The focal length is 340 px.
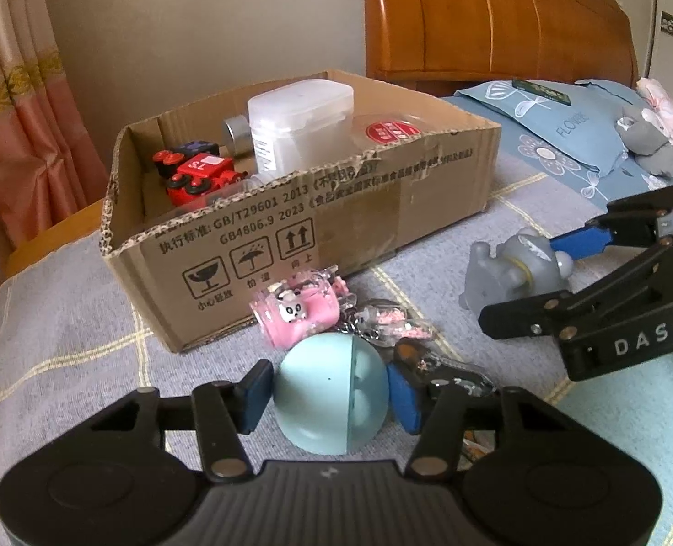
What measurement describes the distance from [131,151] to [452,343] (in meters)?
0.317

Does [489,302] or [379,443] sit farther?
[489,302]

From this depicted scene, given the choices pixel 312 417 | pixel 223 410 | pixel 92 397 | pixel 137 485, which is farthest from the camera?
pixel 92 397

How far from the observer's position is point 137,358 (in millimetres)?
169

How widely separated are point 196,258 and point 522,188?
29.5 cm

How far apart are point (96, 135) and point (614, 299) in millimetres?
952

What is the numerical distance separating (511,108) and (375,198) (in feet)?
2.339

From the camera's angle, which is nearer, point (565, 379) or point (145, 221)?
point (565, 379)

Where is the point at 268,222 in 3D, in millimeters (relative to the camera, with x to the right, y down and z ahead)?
(-31, -23, 154)

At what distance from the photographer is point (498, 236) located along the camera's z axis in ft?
0.780

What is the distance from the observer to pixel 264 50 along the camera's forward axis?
2.341 feet

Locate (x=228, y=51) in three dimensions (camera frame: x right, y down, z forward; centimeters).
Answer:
(-26.0, -54.7, 67.9)

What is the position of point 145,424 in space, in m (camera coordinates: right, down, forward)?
(-0.048, 0.038, 0.070)

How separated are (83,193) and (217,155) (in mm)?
456

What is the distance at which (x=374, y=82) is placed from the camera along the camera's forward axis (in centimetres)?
30.5

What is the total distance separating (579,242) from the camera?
174mm

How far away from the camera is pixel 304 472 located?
5.6cm

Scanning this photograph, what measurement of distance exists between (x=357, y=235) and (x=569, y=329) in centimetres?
12.4

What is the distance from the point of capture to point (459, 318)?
18.7 centimetres

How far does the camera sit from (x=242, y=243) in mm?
153

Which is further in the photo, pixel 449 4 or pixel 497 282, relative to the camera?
pixel 449 4

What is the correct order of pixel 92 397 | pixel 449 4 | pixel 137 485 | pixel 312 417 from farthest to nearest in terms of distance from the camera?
pixel 449 4 → pixel 92 397 → pixel 312 417 → pixel 137 485

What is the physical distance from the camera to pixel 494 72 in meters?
0.800
